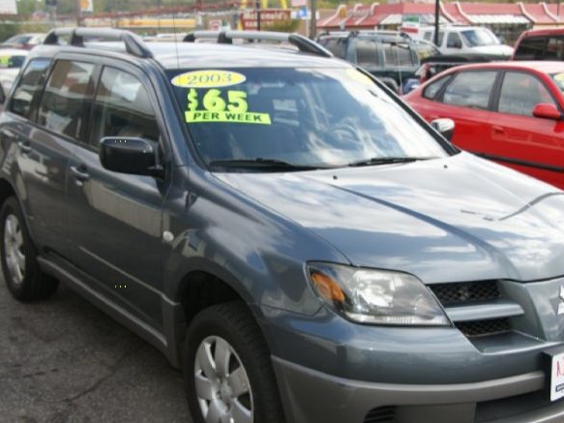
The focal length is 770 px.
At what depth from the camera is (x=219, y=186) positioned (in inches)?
127

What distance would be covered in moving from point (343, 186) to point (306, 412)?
1.06 meters

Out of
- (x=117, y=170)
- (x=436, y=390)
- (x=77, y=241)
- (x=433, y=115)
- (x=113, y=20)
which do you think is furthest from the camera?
(x=433, y=115)

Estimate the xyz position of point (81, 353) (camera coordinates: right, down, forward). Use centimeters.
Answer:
(-113, 80, 438)

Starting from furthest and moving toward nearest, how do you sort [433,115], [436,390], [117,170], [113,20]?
[433,115]
[113,20]
[117,170]
[436,390]

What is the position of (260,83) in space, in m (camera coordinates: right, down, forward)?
(-0.11, -0.64, 3.92)

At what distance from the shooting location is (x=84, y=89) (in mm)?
4421

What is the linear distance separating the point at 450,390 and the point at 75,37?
11.6 feet

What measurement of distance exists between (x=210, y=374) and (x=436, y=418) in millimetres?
980

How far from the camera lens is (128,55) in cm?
411

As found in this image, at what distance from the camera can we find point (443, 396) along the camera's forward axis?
2.56 meters

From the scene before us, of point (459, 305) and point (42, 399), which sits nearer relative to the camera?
point (459, 305)

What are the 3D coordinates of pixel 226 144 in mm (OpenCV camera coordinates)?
(-251, -303, 3550)

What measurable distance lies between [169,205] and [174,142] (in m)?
0.30

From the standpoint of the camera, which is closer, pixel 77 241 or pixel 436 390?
pixel 436 390

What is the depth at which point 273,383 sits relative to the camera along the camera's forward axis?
2.78 metres

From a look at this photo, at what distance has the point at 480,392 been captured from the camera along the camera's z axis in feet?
8.45

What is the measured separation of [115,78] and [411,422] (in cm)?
247

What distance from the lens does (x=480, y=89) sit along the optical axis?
8.39m

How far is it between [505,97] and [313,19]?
22.4 meters

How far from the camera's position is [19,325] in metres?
4.84

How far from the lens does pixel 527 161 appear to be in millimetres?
7656

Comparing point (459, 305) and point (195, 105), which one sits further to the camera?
point (195, 105)
